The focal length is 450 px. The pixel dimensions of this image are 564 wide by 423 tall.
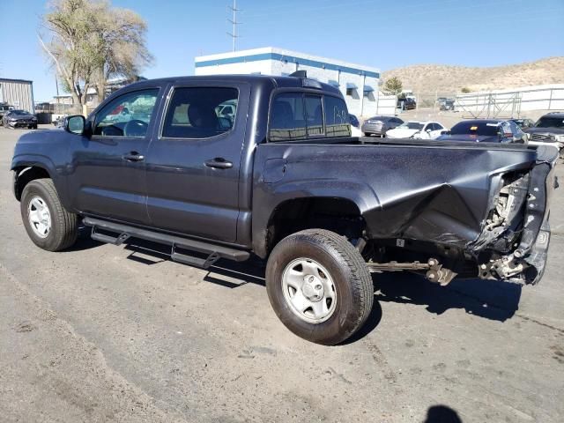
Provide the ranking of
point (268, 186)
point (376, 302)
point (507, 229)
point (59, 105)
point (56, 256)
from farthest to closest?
point (59, 105) > point (56, 256) > point (376, 302) > point (268, 186) > point (507, 229)

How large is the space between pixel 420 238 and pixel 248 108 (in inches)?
67.5

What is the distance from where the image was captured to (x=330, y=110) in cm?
466

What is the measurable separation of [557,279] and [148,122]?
457cm

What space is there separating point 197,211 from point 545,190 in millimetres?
2640

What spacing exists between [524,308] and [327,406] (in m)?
2.46

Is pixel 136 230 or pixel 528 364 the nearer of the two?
pixel 528 364

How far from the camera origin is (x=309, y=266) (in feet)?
11.0

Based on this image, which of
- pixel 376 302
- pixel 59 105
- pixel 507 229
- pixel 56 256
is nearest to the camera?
pixel 507 229

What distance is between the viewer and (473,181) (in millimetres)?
2730

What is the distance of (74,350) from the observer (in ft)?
10.5

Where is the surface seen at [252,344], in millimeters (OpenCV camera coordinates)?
(-221, 991, 3375)

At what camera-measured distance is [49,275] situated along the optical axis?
4.61 metres

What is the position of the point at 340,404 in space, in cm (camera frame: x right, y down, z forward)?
(35, 116, 270)

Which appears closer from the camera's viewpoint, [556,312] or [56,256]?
[556,312]

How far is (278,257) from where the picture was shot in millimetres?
3477

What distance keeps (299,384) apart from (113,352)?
4.44 ft

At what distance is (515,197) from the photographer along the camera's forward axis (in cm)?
296

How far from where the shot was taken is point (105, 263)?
504cm

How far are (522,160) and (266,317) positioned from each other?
226 cm

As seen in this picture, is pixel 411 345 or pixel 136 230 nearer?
pixel 411 345

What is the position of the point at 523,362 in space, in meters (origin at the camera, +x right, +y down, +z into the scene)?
(1.71, 1.07, 3.20)

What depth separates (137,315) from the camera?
379 centimetres
